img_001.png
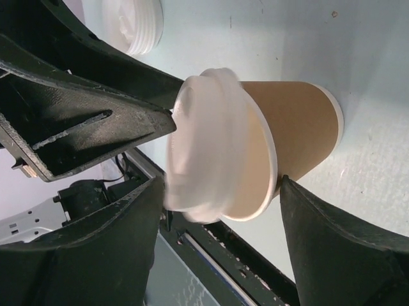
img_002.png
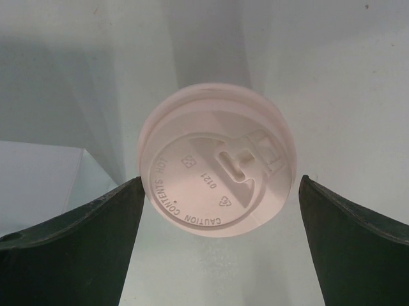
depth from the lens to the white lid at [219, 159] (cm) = 13.9
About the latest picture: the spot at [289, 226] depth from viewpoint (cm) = 27.2
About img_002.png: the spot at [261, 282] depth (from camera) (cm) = 30.3
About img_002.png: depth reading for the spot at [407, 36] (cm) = 20.0
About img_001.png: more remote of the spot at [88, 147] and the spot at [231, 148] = spot at [88, 147]
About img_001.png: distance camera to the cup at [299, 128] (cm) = 15.1
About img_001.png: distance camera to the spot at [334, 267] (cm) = 7.5
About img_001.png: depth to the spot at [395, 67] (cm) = 15.6
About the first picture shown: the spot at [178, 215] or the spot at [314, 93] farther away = spot at [178, 215]
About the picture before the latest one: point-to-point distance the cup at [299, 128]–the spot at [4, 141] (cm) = 16.9
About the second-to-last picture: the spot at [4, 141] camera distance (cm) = 16.7
